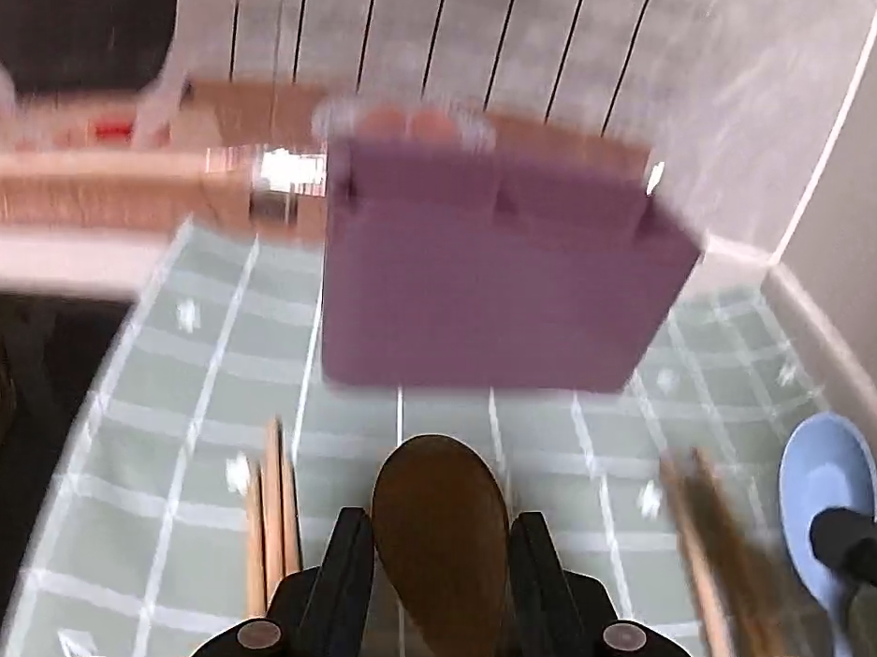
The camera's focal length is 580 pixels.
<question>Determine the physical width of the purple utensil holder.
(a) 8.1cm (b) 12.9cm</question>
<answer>(b)</answer>
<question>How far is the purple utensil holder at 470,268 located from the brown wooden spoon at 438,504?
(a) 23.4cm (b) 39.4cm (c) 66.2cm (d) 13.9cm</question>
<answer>(d)</answer>
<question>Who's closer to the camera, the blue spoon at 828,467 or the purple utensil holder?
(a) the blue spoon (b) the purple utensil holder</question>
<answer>(a)</answer>
